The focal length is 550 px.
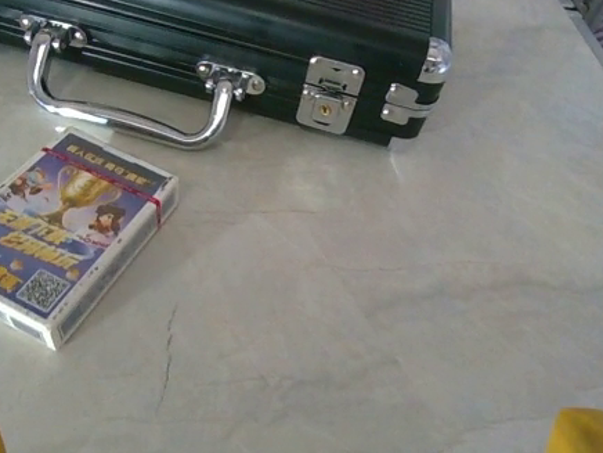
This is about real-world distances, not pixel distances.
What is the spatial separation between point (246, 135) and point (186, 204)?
0.06 metres

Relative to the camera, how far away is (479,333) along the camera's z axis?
9.57 inches

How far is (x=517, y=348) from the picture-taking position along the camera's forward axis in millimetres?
243

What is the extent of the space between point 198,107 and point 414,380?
0.584 feet

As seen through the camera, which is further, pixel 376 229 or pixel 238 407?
pixel 376 229

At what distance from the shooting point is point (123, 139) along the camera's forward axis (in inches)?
10.68

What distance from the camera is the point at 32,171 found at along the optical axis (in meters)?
0.23

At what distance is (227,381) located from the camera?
0.20 metres

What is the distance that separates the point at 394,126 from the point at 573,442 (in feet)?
0.70

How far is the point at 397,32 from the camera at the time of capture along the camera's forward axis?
257mm

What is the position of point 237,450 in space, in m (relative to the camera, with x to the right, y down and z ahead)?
(-0.023, 0.079, 0.189)

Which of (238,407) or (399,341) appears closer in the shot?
(238,407)

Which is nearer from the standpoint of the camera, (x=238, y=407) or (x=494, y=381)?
(x=238, y=407)

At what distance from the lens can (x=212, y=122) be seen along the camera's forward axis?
0.27 meters

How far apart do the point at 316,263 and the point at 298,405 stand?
6.7 cm

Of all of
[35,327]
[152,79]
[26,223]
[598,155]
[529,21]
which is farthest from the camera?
[529,21]

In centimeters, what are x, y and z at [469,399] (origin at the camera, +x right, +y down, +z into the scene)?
(6.7, 7.0, 22.1)

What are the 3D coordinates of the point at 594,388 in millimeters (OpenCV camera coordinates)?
(125, 69, 237)

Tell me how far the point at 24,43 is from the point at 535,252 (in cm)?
28.9

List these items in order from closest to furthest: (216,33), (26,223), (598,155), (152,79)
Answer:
(26,223) → (216,33) → (152,79) → (598,155)

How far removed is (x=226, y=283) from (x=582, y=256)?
0.607 ft

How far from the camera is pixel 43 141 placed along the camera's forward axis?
0.26 meters

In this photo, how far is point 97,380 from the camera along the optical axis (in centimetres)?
19.3
